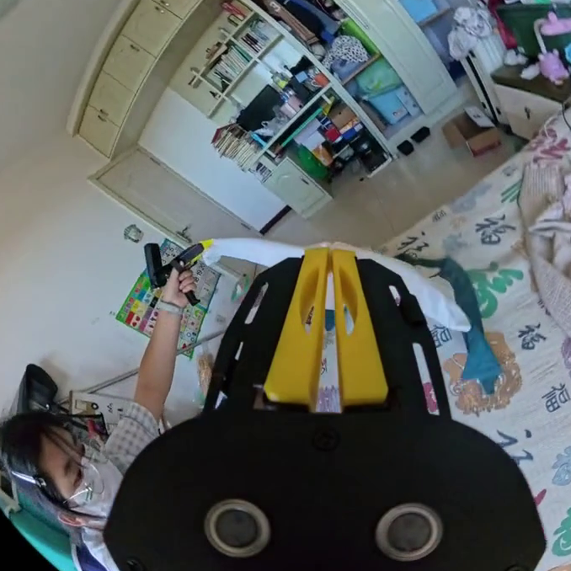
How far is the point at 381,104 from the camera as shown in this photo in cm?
163.1

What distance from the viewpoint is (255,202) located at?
10.387 ft

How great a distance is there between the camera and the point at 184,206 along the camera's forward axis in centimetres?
275.9

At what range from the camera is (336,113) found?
1.765 meters

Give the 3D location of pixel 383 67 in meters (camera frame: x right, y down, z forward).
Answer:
(0.744, -1.793, 1.309)

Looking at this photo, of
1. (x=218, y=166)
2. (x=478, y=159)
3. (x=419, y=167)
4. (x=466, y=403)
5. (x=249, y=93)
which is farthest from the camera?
(x=218, y=166)

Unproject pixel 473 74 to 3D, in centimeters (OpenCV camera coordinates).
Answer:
(112.5, -129.9, 76.5)

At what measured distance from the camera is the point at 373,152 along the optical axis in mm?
1867

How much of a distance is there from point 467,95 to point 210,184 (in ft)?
10.413

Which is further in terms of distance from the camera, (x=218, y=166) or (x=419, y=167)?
(x=218, y=166)

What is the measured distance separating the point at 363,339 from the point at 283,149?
249.7 centimetres

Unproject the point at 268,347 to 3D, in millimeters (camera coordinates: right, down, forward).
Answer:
(-6, 20, 76)

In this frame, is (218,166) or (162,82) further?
(218,166)

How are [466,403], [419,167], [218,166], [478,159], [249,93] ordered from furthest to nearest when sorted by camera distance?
[218,166]
[249,93]
[419,167]
[478,159]
[466,403]

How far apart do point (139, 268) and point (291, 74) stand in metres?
2.344

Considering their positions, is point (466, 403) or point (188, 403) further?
point (188, 403)

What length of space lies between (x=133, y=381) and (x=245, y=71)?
9.615 ft

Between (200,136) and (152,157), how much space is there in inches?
31.02

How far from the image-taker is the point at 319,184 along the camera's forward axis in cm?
229.7

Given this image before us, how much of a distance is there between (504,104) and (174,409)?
120.74 inches

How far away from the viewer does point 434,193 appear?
1.318 metres

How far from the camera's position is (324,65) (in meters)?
1.397

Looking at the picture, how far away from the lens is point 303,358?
0.236ft
